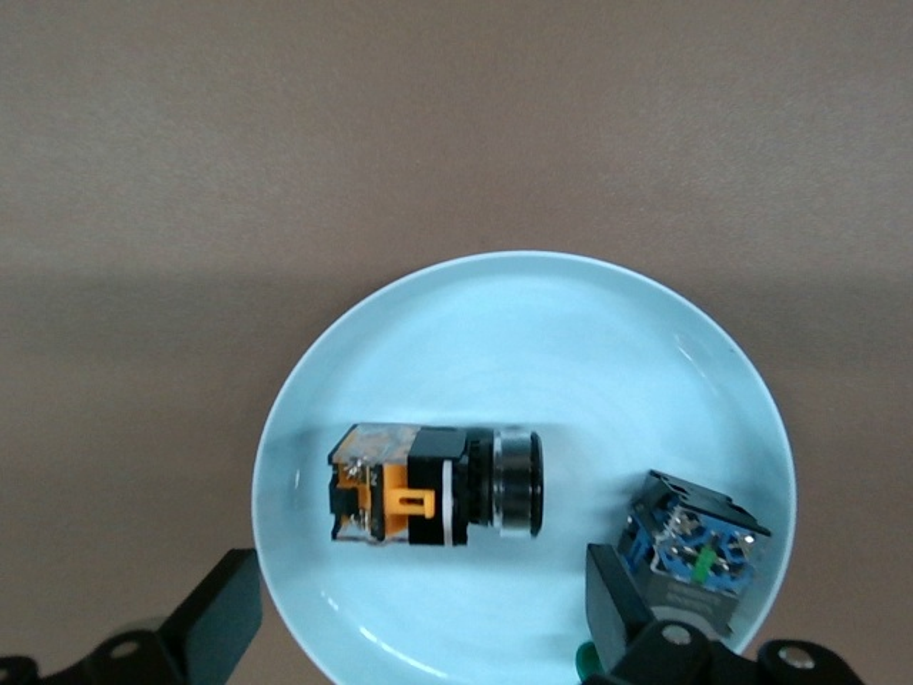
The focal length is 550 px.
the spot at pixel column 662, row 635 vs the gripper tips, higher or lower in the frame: lower
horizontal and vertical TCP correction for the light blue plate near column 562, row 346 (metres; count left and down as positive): -0.046, -0.060
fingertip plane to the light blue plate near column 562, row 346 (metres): 0.035
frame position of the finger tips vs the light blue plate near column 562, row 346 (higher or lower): lower
